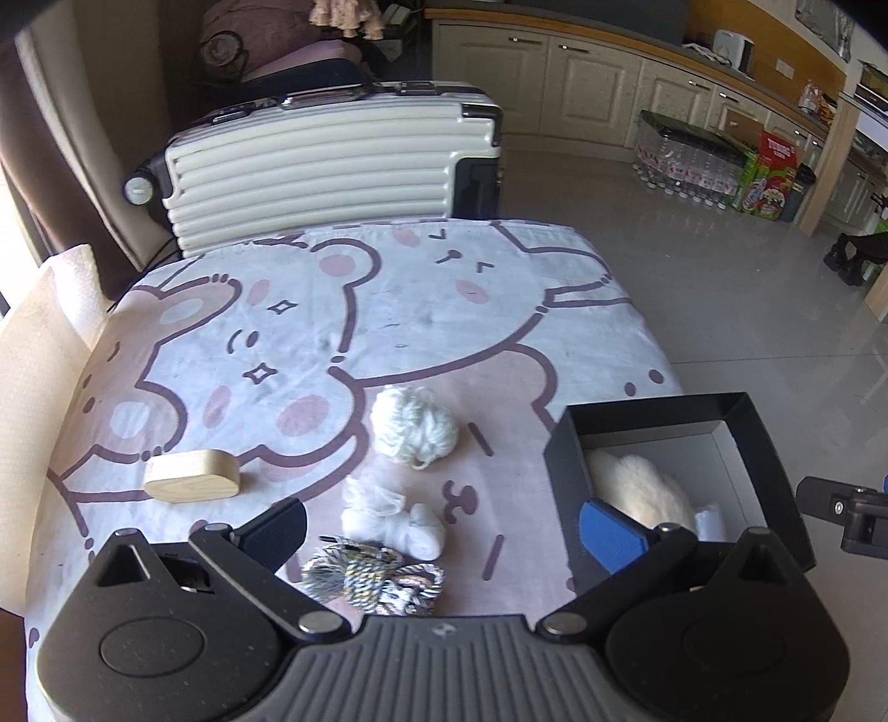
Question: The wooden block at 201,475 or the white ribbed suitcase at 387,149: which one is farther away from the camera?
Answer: the white ribbed suitcase

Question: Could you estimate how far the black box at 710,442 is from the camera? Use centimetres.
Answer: ~35.0 centimetres

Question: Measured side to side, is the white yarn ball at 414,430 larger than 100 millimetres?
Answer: no

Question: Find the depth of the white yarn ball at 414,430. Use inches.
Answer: ~11.9 inches

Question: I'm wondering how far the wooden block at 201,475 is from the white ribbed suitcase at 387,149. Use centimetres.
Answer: ~43.9 centimetres

